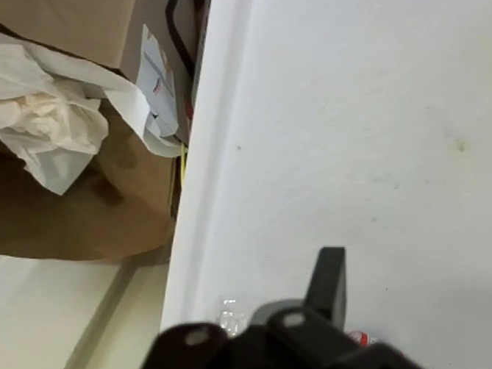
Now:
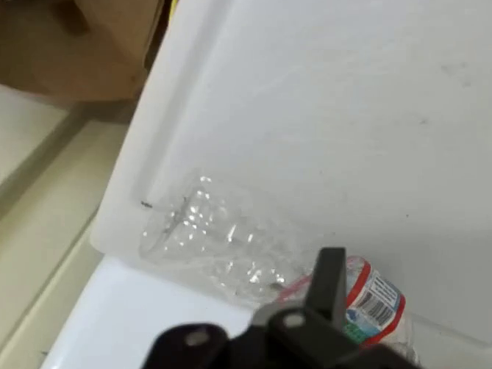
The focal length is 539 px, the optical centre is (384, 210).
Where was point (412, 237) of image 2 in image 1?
[397, 304]
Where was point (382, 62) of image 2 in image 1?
[331, 187]
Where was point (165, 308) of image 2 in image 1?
out of view
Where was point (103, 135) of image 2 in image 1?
[150, 278]
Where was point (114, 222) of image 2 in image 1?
hidden
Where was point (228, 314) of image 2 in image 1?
out of view
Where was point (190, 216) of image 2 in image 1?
hidden
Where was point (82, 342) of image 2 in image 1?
out of view
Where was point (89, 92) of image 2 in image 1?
[132, 247]
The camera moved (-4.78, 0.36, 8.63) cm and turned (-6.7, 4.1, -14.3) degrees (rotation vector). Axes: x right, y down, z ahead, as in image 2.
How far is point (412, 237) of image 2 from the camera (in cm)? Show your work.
Same point in image 1: (397, 304)
Lens distortion: small
Without the rotation = (397, 304) rotated by (6.7, -4.1, 14.3) degrees = (343, 236)
Parallax in x = 343 − 412 = -69 px
Pixels from centre = 343 − 384 = -41 px
Depth = (focal length × move right − pixels from centre × move ahead) / parallax = (539 × (-4.78) − (-41) × 8.63) / (-69) = (-2576.42 − (-353.83)) / (-69) = -2222.59 / (-69) = 32.2 cm
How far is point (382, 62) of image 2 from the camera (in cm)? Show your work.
Same point in image 1: (331, 187)
Lens distortion: small
Without the rotation = (331, 187) rotated by (6.7, -4.1, 14.3) degrees = (307, 106)
Parallax in x = 307 − 382 = -75 px
Pixels from centre = 307 − 384 = -77 px
Depth = (focal length × move right − pixels from centre × move ahead) / parallax = (539 × (-4.78) − (-77) × 8.63) / (-75) = (-2576.42 − (-664.51)) / (-75) = -1911.91 / (-75) = 25.5 cm
